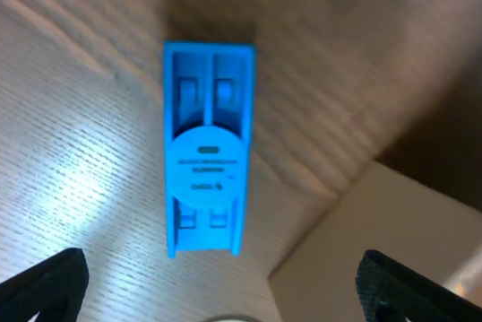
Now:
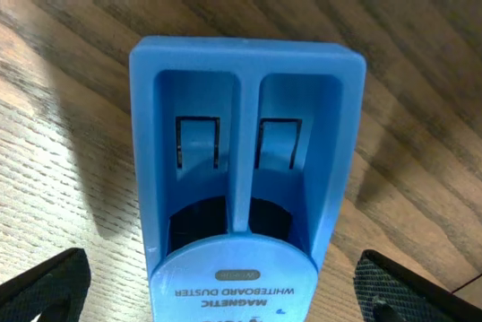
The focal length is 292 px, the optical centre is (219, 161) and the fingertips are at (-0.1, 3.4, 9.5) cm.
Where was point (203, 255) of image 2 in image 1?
[191, 136]
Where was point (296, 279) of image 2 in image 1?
[236, 153]
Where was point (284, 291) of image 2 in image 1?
[232, 162]
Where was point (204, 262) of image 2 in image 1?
[192, 141]
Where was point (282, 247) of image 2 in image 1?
[228, 132]
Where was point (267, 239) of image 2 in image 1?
[221, 128]
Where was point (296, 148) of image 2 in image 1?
[232, 94]
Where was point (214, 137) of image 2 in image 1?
[195, 89]
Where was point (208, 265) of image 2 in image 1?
[194, 143]
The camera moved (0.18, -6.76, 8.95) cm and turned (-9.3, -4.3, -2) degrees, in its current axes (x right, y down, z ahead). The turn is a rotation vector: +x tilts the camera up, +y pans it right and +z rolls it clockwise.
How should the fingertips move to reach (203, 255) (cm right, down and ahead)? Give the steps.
Same point in image 1: (191, 136)
Lens distortion: small
With the camera's turn undone = (191, 136) rotated by (9.3, 4.3, 2) degrees = (214, 87)
Shift in y = 87 - 255 = -168 px
Pixels from centre = 87 - 161 = -74 px
Depth = (focal length * move down - pixels from centre * move ahead) / shift = (292 * (-6.76) - (-74) * 8.95) / (-168) = (-1973.92 - (-662.3)) / (-168) = -1311.62 / (-168) = 7.8 cm
Right of the camera = (x - centre x) * depth / focal length = (203 - 219) * 7.8 / 292 = -0.4 cm
Down from the camera = (y - centre y) * depth / focal length = (255 - 161) * 7.8 / 292 = 2.5 cm
From the fingertips = (right, down, depth) - fingertips = (-0.4, 2.5, 7.8) - (-0.1, 3.4, 9.5) = (-0.3, -0.9, -1.7) cm
Between the fingers? maybe
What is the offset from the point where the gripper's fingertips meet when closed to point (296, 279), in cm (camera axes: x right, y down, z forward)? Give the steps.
Same point in image 1: (236, 153)
Lens distortion: small
With the camera's turn undone = (236, 153) rotated by (9.3, 4.3, 2) degrees = (260, 106)
Shift in y = 106 - 279 = -173 px
Pixels from centre = 106 - 161 = -55 px
Depth = (focal length * move down - pixels from centre * move ahead) / shift = (292 * (-6.76) - (-55) * 8.95) / (-173) = (-1973.92 - (-492.25)) / (-173) = -1481.67 / (-173) = 8.6 cm
Right of the camera = (x - centre x) * depth / focal length = (296 - 219) * 8.6 / 292 = 2.3 cm
Down from the camera = (y - centre y) * depth / focal length = (279 - 161) * 8.6 / 292 = 3.5 cm
From the fingertips = (right, down, depth) - fingertips = (2.3, 3.5, 8.6) - (-0.1, 3.4, 9.5) = (2.4, 0.1, -0.9) cm
Between the fingers? maybe
